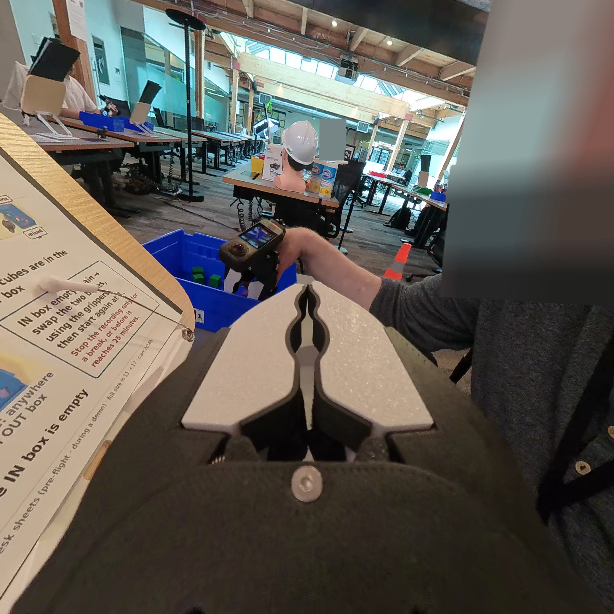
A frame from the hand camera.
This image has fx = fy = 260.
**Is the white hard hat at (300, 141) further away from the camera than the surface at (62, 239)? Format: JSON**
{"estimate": true}

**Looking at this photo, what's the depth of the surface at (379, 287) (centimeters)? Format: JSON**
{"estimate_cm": 48.4}

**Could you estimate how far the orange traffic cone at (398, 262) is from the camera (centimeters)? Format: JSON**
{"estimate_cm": 154.3}

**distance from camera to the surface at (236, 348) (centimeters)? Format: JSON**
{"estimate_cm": 8.5}

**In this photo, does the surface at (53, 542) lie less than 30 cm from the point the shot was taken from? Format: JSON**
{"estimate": true}

